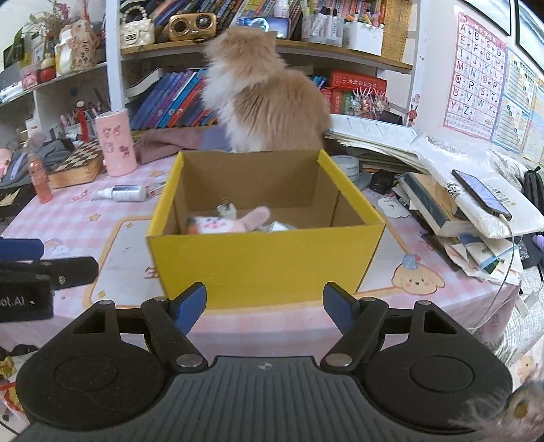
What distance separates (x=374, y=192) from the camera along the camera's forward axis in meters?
0.552

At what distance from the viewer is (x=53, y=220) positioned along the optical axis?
1.364 feet

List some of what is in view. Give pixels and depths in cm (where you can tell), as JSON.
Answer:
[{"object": "yellow cardboard box", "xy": [258, 262], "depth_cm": 25.2}, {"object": "phone", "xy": [481, 194]}, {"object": "white spray bottle", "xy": [121, 194], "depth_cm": 46.0}, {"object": "pink plush rabbit", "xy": [231, 223], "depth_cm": 31.9}, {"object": "fluffy cat", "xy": [265, 99], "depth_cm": 49.2}]

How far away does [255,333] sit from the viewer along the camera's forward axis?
277 mm

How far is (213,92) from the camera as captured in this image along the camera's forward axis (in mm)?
521

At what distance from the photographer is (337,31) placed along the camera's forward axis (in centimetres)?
54.2

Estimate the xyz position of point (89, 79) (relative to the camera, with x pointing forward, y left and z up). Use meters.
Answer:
(0.771, 0.749, 0.635)

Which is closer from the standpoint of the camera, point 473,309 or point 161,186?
point 473,309

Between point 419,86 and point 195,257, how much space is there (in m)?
0.861

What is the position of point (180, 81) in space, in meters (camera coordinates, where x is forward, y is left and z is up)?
(0.686, 0.261, 0.462)

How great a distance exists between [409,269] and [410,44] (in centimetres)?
77.2

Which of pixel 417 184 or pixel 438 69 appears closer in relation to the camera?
pixel 417 184

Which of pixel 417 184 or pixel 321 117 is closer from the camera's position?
pixel 417 184

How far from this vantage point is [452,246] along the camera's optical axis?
37.9 centimetres

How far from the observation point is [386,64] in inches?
25.19

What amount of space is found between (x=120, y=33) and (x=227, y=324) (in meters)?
0.813

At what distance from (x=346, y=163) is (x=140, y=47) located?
66.6 centimetres

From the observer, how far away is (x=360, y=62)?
0.685m
